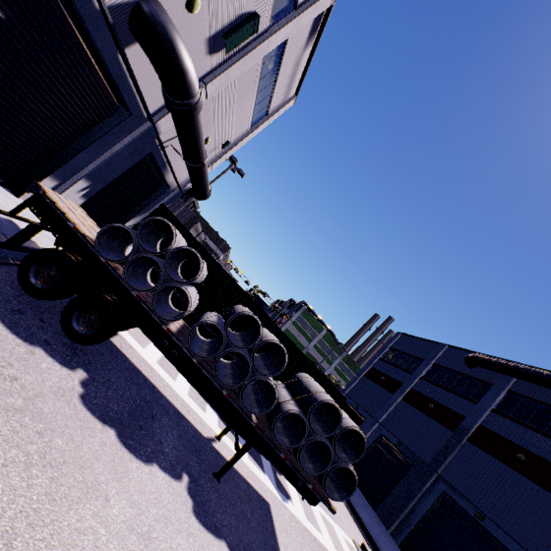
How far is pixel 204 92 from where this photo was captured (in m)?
12.1

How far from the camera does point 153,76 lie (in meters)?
9.60

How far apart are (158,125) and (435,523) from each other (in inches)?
1038

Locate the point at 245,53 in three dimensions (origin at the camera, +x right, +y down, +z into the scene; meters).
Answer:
(-1.19, -8.71, 12.05)

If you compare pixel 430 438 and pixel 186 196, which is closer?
pixel 430 438

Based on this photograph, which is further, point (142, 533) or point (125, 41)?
point (125, 41)

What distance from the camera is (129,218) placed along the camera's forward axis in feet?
58.0

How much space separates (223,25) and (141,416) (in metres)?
11.7

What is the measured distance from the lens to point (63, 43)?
706cm

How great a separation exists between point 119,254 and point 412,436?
26.6m

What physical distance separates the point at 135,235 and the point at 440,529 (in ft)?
78.6

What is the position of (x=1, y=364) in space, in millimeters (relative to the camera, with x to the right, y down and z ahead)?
(-3915, 1260, 4520)

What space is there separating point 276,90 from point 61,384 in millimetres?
18162

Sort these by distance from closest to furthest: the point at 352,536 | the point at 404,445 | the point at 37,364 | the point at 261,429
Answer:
the point at 37,364
the point at 261,429
the point at 352,536
the point at 404,445

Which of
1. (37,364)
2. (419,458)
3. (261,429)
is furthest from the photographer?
(419,458)

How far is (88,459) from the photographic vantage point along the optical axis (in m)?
4.55

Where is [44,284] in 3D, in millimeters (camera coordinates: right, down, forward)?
(-4854, 182, 6602)

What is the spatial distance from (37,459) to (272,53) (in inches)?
648

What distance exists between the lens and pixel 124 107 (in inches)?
401

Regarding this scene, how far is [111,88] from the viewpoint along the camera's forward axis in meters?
9.32

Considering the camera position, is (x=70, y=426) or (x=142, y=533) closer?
(x=142, y=533)

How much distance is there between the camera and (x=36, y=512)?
135 inches

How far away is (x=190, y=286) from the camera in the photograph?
8.43 meters
